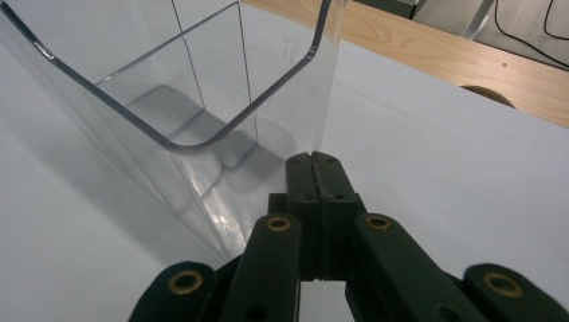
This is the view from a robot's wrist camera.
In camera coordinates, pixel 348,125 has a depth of 18cm.
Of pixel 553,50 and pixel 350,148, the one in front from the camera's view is pixel 350,148.
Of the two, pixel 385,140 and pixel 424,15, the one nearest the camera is pixel 385,140.
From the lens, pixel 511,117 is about 18cm away.
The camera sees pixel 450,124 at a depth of 18cm.
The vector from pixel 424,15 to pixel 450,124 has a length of 154cm.
